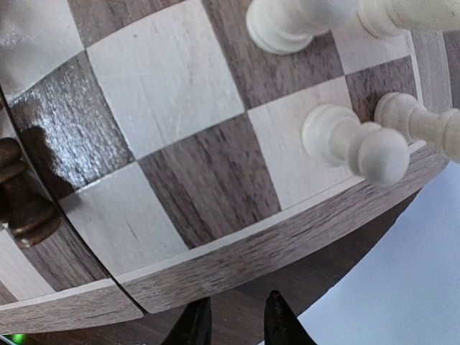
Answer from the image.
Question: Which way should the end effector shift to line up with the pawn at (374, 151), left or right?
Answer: right

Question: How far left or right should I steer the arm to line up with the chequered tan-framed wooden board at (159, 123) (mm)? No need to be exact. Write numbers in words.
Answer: left: nineteen millimetres

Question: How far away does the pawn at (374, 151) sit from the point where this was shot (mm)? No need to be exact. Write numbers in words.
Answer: forty-one millimetres

